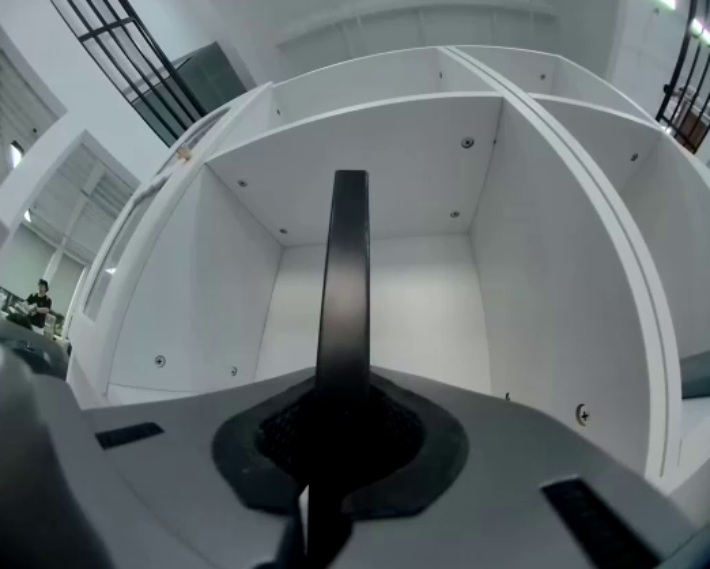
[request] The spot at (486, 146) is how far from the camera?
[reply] It's 19 centimeters away.
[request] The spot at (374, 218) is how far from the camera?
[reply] It's 34 centimeters away.
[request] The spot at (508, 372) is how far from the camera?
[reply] It's 20 centimeters away.
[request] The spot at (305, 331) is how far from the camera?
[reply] It's 36 centimeters away.
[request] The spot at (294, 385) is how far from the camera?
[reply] It's 8 centimeters away.
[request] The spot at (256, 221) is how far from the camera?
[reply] It's 35 centimeters away.
